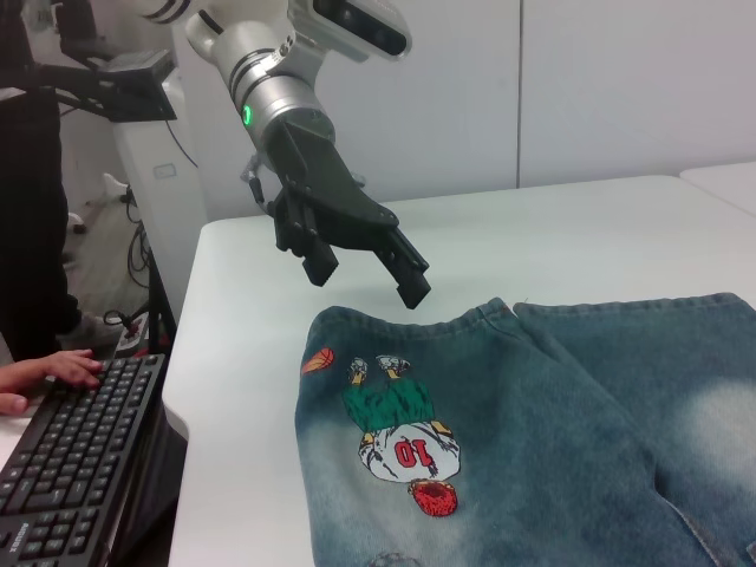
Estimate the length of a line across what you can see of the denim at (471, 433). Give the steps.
Actual size ~ 21.4 cm
Opposite edges: (297, 433), (646, 433)
Apparent size = 646 - 297 = 349 px
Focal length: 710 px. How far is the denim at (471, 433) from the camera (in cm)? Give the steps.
Distance from the camera = focal length * actual size / apparent size = 710 * 21.4 / 349 = 43.5 cm
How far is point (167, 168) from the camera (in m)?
1.470
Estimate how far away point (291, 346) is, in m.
0.570
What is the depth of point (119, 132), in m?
1.436
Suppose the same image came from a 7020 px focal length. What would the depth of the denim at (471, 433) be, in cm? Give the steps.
Distance from the camera = focal length * actual size / apparent size = 7020 * 21.4 / 349 = 430.5 cm
